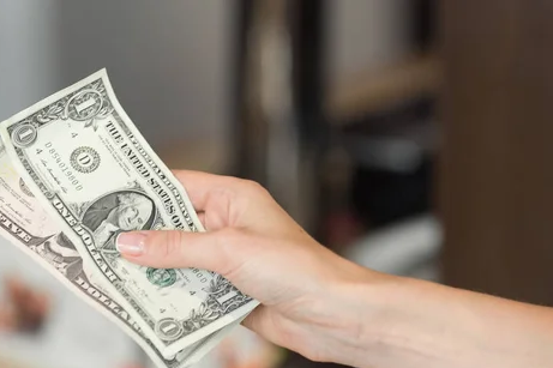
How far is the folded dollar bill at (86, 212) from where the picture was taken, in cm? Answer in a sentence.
I'd estimate 87.9 cm.
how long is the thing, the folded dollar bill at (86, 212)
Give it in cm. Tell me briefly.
16.0 cm, roughly.
